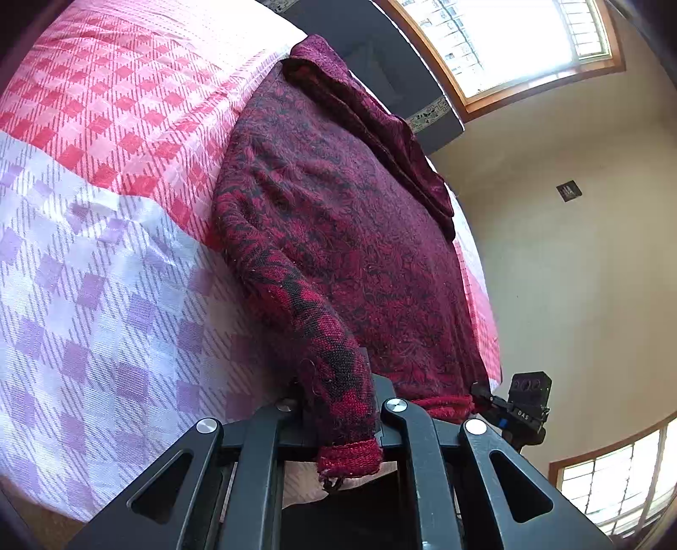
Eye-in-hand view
### Is the dark red patterned knit garment near (347, 220) nearer the camera than the spot at pixel (345, 134), or is it the reverse? Answer in a sentence.
The nearer one is the dark red patterned knit garment near (347, 220).

### The spot at pixel (459, 216) and the spot at pixel (232, 171): which is further from the camera? Answer in a sentence.
My answer is the spot at pixel (459, 216).

### At what distance from the camera does the spot at pixel (532, 217) appear, in metres? Answer in a sentence.
That's 1.527 m.

### How far off is the spot at pixel (416, 392) from whoever took this picture, in metres? Tell me briefly.
Roughly 0.187 m.

### What's the camera's distance to the spot at pixel (222, 335), in metres? Tell me briefly.
Close to 0.114 m.

### For this image, determine the depth of the spot at pixel (416, 108). (in metres) Answer in a sentence.
I'd estimate 1.184 m.

### How far is the dark red patterned knit garment near (347, 220) away from the spot at pixel (532, 217), in metres? Tell me briefly.
About 2.029 m apart.

